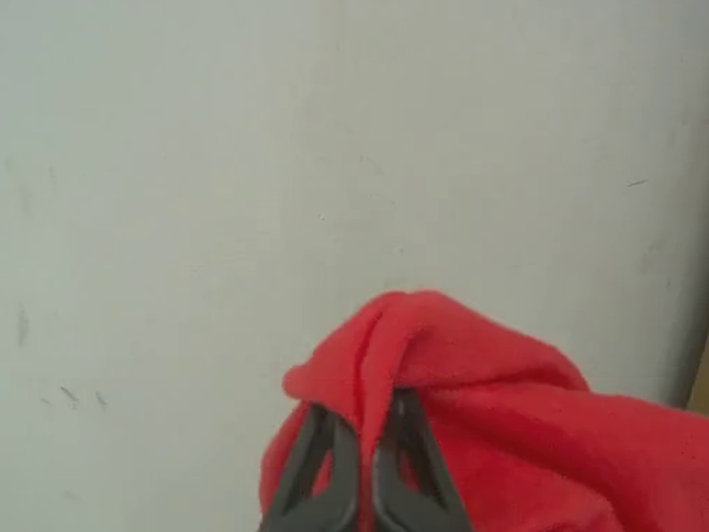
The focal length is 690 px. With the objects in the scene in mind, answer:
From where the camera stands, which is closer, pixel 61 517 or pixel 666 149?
pixel 61 517

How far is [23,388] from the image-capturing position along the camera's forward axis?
408 millimetres

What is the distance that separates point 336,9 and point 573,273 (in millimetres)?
417

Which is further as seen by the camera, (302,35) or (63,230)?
(302,35)

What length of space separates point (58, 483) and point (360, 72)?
1.122 ft

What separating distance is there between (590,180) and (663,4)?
19.0cm

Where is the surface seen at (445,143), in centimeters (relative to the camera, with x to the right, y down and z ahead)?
(7.4, -9.8, 57.3)

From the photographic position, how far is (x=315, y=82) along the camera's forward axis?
0.478 metres

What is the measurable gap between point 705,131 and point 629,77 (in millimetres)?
205

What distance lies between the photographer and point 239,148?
0.454 m

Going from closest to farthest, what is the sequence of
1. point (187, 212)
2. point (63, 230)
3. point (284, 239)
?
point (63, 230)
point (187, 212)
point (284, 239)

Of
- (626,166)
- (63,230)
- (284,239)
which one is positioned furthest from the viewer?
(626,166)

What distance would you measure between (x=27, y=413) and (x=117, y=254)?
10.9cm

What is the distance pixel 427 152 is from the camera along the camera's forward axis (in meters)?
0.561

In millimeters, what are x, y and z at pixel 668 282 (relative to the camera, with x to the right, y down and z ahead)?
(428, 23, 921)

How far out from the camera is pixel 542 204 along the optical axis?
26.91 inches

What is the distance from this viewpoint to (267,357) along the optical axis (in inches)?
20.33

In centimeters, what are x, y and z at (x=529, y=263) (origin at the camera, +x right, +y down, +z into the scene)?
(17.8, -0.2, 69.7)

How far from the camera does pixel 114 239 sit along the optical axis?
1.372ft

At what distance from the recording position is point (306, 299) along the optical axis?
523 mm

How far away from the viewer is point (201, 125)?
0.435 metres

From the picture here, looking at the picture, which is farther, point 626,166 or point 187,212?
point 626,166

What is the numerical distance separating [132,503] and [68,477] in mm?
56
